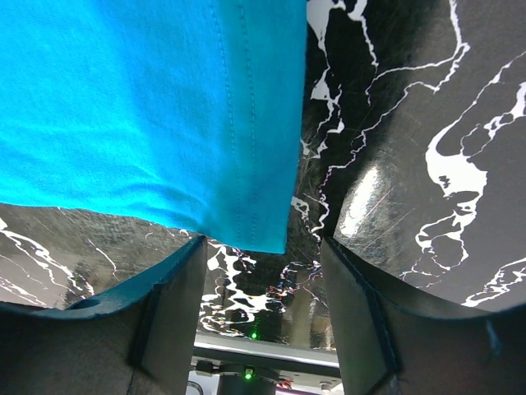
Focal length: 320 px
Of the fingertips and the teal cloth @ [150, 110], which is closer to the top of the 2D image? The teal cloth @ [150, 110].
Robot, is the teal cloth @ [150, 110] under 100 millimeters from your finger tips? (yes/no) Yes.
